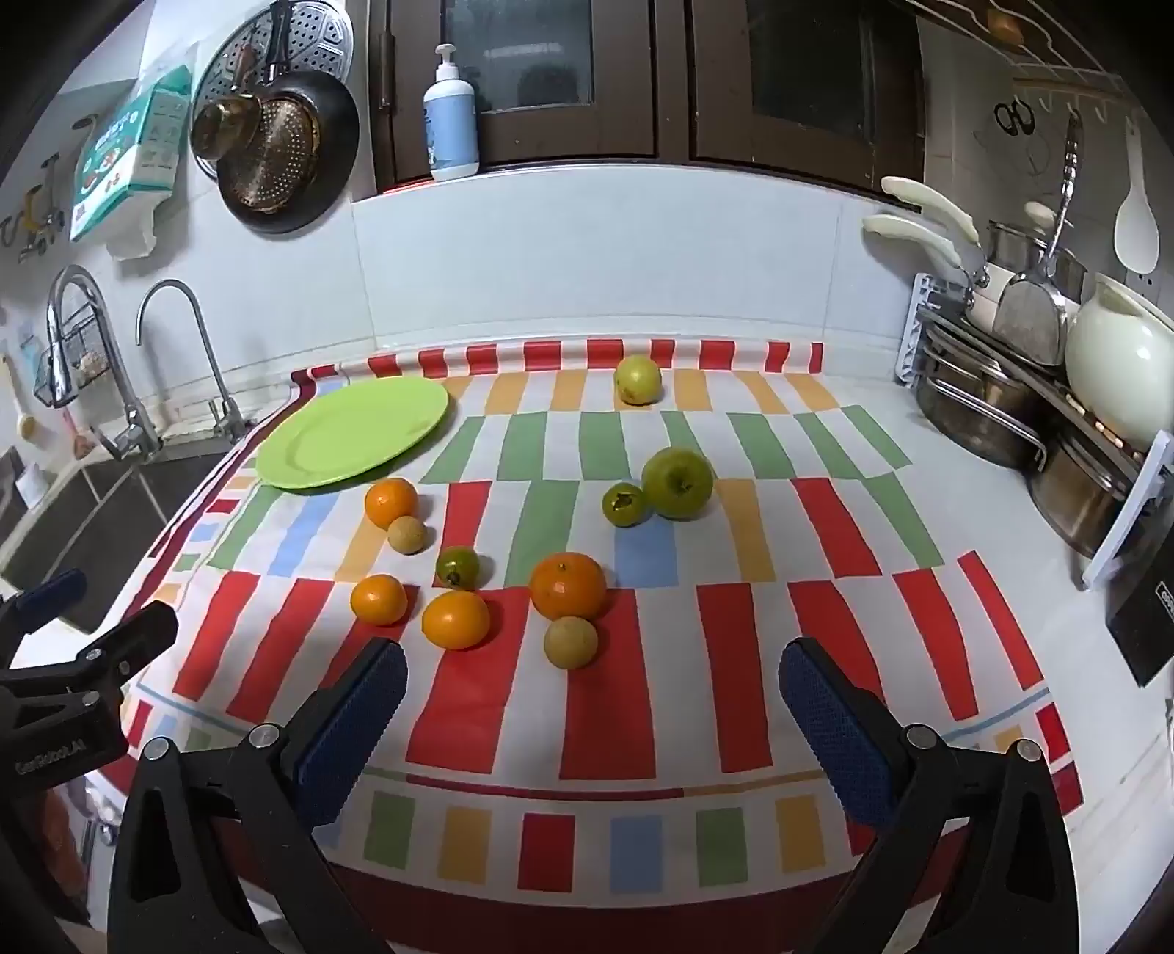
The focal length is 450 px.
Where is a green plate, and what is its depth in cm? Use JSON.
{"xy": [352, 434], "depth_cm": 42.9}
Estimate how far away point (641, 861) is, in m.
0.15
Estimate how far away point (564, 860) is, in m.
0.15
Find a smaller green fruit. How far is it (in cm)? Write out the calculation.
Pixel: (624, 505)
Edges: (614, 486), (635, 526)
Apparent size = √((635 - 614)² + (526 - 486)²) = 45 px
Actual size ≈ 3.1 cm
Depth = focal length × actual size / apparent size = 450 × 3.1 / 45 = 31.0 cm
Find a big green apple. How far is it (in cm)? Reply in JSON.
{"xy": [679, 483], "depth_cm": 29.8}
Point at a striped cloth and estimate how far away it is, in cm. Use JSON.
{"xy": [602, 705], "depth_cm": 21.1}
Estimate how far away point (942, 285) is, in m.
0.41
